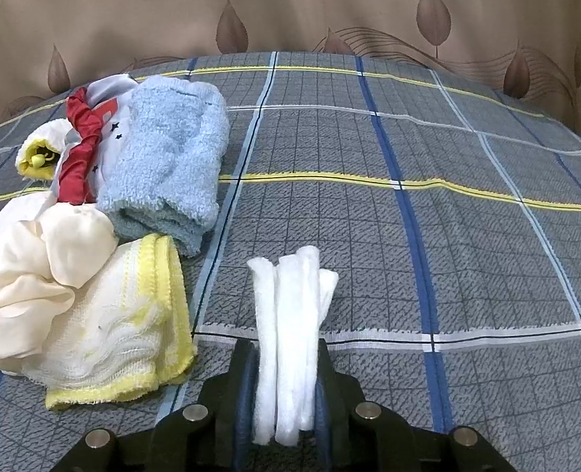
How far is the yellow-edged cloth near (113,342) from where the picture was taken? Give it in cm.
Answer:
9.5 centimeters
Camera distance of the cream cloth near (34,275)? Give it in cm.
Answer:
9.7 centimeters
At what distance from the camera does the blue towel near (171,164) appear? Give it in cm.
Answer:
14.5 centimeters
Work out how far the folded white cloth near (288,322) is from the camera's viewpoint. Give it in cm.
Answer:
10.6 centimeters
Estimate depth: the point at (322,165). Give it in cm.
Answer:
21.5 centimeters
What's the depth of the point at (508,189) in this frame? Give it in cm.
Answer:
20.6 centimeters
